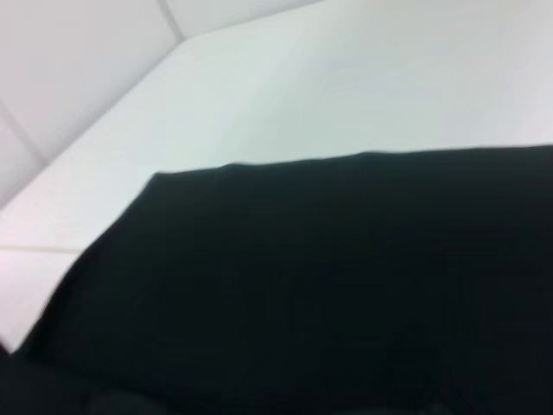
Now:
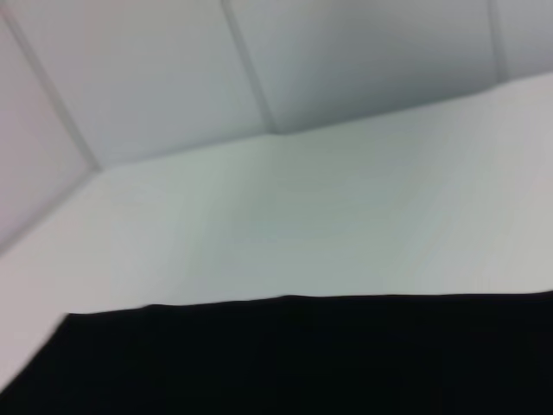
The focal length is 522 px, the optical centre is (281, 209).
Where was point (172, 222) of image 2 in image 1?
[249, 90]
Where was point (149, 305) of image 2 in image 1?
[229, 164]
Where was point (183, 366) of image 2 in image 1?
[262, 215]
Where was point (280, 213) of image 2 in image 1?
[359, 76]
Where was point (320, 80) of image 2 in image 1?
out of view
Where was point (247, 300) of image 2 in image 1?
[323, 159]
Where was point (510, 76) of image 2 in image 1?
out of view
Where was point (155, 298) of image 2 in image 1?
[235, 159]
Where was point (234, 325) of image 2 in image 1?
[310, 181]
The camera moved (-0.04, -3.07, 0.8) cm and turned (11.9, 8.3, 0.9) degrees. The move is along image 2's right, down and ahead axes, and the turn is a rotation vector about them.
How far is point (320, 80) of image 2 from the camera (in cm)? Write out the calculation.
Match in image 1: out of view, so can't triangulate
Depth ≈ 84.3 cm
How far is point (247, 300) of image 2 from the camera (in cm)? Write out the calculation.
Match in image 1: (323, 159)
Lens distortion: small
Corrected for the turn = (323, 159) rotated by (-11.9, -8.3, -0.9) degrees = (247, 268)
Disparity in y = 268 - 300 = -32 px
Pixels from centre = 268 - 209 = 59 px
Depth = (focal length · move down - pixels from centre · move ahead) / disparity = (522 · (-3.07) - 59 · 0.8) / (-32) = (-1602.54 - 47.2) / (-32) = -1649.74 / (-32) = 51.6 cm
